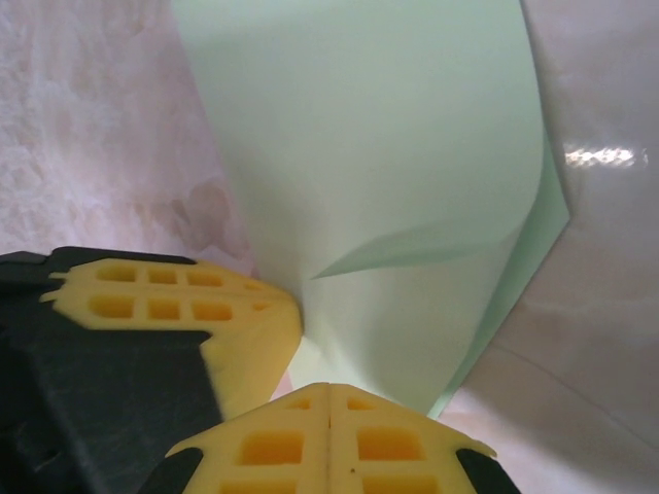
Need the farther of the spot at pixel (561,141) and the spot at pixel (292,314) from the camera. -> The spot at pixel (292,314).
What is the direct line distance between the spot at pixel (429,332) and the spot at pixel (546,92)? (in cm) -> 5.7 cm.
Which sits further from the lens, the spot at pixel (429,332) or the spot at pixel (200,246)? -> The spot at pixel (200,246).
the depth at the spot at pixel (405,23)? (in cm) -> 8.5 cm.
